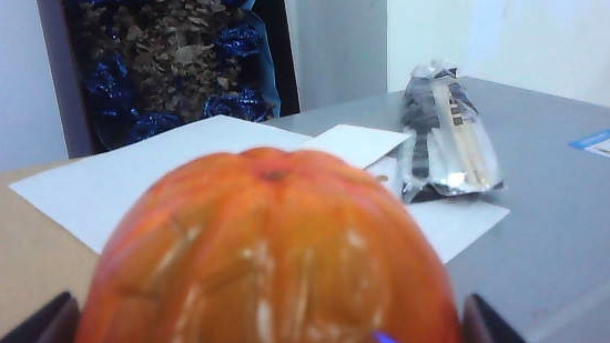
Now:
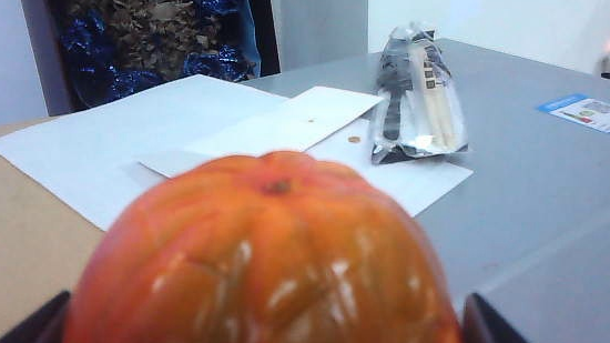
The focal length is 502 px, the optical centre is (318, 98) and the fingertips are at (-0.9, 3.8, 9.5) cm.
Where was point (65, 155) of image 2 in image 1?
[87, 197]
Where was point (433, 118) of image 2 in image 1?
[463, 154]
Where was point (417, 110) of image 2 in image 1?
[446, 147]
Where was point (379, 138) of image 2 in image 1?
[408, 176]
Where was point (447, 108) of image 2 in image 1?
[477, 144]
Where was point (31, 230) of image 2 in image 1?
[52, 274]
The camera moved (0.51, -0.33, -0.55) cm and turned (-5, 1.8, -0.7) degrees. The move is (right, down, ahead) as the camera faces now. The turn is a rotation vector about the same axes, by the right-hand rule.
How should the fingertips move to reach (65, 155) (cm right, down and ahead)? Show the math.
Match in image 1: (87, 197)
Lens distortion: small
With the camera's turn undone = (87, 197) rotated by (5, -1.8, 0.7) degrees = (70, 150)
Shift in x = 70 - 65 = 5 px, too small to triangulate
Depth by eye ~ 25.6 cm
Right of the camera = (x - centre x) * depth / focal length = (65 - 318) * 25.6 / 502 = -12.9 cm
Down from the camera = (y - centre y) * depth / focal length = (155 - 98) * 25.6 / 502 = 2.9 cm
From the fingertips = (right, down, depth) - fingertips = (-12.9, 2.9, 25.6) - (-0.9, 3.8, 9.5) = (-12.0, -0.9, 16.1) cm
Between the fingers? no
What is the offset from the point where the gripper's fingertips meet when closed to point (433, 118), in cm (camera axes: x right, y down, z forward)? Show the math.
Match in image 1: (463, 154)
Lens distortion: small
With the camera's turn undone = (463, 154) rotated by (5, -1.8, 0.7) degrees = (445, 111)
Shift in x = 445 - 433 = 12 px
Pixels from centre = 445 - 318 = 127 px
Depth = (focal length * move right - pixels from centre * move ahead) / shift = (502 * 0.51 - 127 * (-0.55)) / 12 = (256.02 - (-69.85)) / 12 = 325.87 / 12 = 27.2 cm
Right of the camera = (x - centre x) * depth / focal length = (433 - 318) * 27.2 / 502 = 6.2 cm
Down from the camera = (y - centre y) * depth / focal length = (118 - 98) * 27.2 / 502 = 1.1 cm
From the fingertips = (right, down, depth) - fingertips = (6.2, 1.1, 27.2) - (-0.9, 3.8, 9.5) = (7.1, -2.7, 17.7) cm
Between the fingers? no
